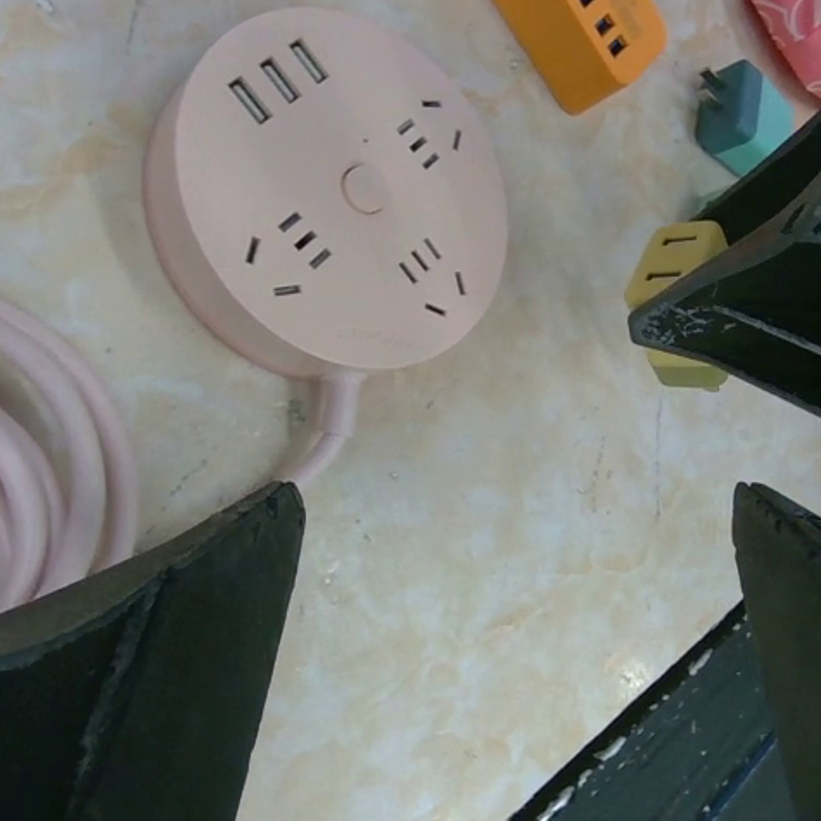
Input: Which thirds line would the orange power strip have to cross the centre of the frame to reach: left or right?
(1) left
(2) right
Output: (1)
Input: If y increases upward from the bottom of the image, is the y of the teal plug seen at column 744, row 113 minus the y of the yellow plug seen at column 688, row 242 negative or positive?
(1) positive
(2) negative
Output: (1)
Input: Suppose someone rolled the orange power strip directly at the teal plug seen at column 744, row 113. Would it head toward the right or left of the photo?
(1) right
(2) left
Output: (1)
